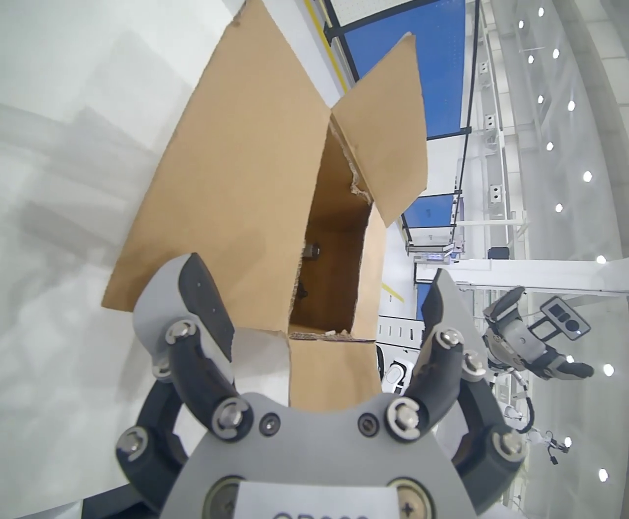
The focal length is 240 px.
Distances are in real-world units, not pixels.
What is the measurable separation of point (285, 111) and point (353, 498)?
8.73 inches

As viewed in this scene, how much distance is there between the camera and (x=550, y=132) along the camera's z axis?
5.215m

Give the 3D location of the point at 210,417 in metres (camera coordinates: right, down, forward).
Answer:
(-0.031, 0.043, 0.062)

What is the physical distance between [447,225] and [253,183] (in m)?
5.318

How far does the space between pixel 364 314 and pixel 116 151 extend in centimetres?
37.3

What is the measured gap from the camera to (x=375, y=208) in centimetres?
41.7

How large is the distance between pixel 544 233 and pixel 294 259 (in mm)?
7476

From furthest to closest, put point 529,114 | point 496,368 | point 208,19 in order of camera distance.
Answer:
point 529,114 → point 496,368 → point 208,19

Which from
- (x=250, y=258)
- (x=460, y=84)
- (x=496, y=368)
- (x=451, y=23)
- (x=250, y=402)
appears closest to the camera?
(x=250, y=402)

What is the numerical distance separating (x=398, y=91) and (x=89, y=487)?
20.51 inches

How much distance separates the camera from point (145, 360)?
0.238 m

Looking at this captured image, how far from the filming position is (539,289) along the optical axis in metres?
5.149

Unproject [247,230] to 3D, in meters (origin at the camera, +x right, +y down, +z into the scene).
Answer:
(-0.050, -0.019, 0.159)

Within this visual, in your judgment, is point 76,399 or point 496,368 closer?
point 76,399

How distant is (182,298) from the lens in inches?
3.37

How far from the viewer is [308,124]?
21.2 cm

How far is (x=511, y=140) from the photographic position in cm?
572.7

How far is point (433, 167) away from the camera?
3.256 m

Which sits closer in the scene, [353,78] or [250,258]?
[250,258]

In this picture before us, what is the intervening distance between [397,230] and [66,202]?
5.042 metres

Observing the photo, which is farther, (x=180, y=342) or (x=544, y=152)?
(x=544, y=152)

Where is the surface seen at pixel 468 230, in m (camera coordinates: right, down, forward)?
(3.935, -0.778, 6.232)

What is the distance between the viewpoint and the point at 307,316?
1.543ft
